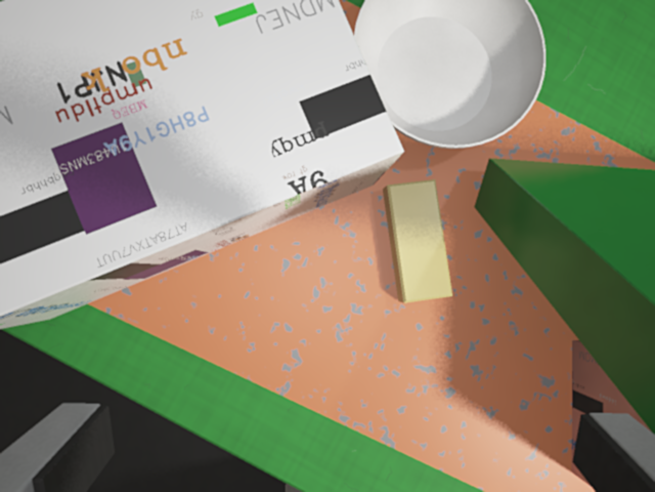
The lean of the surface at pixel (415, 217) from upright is 90°.
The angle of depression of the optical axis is 84°.
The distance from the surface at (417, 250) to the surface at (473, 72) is 4.8 inches.
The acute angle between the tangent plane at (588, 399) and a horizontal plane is 90°.
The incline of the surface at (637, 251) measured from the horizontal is 55°.
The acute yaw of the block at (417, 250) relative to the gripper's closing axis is 82°.
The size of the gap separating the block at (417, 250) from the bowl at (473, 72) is 0.8 inches.
